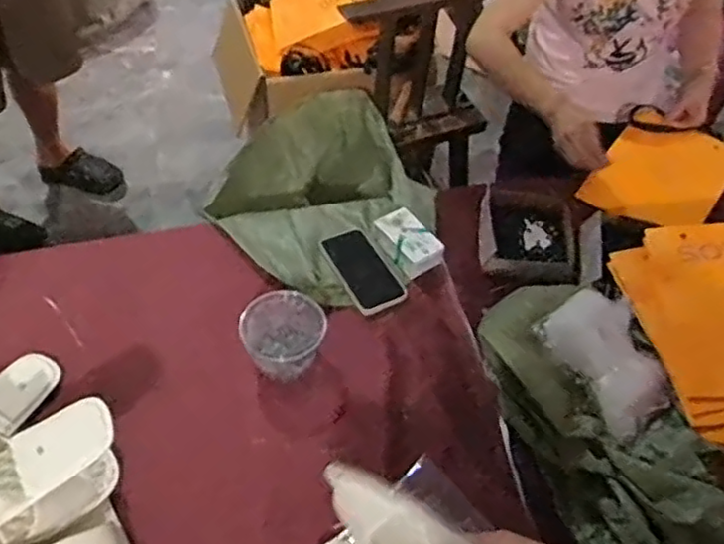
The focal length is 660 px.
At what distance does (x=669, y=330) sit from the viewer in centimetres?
90.7

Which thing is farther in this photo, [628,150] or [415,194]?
[628,150]

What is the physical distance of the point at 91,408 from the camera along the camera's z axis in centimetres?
76.9

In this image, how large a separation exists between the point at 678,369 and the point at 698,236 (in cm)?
22.6

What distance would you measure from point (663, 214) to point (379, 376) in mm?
757

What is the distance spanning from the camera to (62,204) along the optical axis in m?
2.34

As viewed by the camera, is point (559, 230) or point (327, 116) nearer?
point (559, 230)

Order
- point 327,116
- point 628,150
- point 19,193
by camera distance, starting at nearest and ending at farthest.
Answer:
point 628,150 → point 327,116 → point 19,193

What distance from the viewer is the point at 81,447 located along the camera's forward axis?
2.467 feet

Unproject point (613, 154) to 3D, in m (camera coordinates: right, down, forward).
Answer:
(0.516, -0.241, 1.359)

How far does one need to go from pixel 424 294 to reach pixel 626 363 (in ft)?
1.09

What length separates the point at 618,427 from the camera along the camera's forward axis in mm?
817

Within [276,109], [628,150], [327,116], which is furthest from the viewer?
[276,109]

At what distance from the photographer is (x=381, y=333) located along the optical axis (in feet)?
3.34

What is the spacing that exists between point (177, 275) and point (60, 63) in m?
1.23

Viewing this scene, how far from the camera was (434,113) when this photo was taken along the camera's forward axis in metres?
1.67

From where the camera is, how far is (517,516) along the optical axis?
33.89 inches

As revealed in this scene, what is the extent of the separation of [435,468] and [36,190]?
197.6cm

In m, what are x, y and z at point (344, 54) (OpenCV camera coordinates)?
(-0.047, -0.595, 1.812)

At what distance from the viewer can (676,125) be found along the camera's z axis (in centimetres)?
134.2

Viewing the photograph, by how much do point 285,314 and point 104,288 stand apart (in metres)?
0.32

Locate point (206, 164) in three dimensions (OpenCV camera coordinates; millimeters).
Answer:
(-532, -369, 2271)

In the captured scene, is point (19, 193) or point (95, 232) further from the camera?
point (19, 193)
